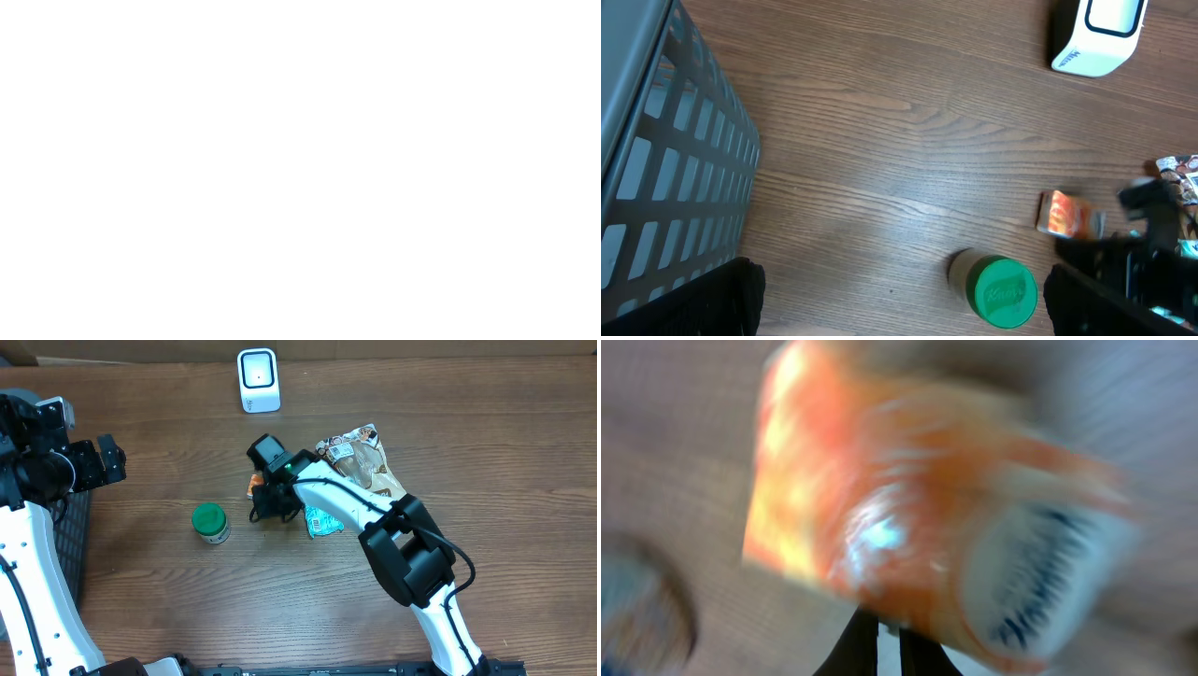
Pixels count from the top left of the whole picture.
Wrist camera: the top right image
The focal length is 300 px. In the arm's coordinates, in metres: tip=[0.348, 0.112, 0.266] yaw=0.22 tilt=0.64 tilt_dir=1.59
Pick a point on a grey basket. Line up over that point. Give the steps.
Grey basket: pixel (657, 187)
Going straight down, the gripper lands at: (865, 234)
Gap right in the image ≈ -0.107 m
Gap up in the image ≈ 0.030 m
Image right, in the arm's axes = (cos(yaw), sin(yaw)) = (cos(0.22), sin(0.22)) = (0.976, 0.218)
Image up, in the arm's axes = (-sin(yaw), cos(yaw)) = (-0.218, 0.976)
Move = gap right × image right + gap up × image up = -0.107 × (0.976, 0.218) + 0.030 × (-0.218, 0.976) = (-0.111, 0.006) m
Goal = tip + move = (0.348, 0.112) + (-0.111, 0.006) = (0.237, 0.118) m
Length of the move = √((-0.111)² + 0.006²) = 0.111 m
Lined up already (within 0.02 m)? 0.111 ≥ 0.02, so no
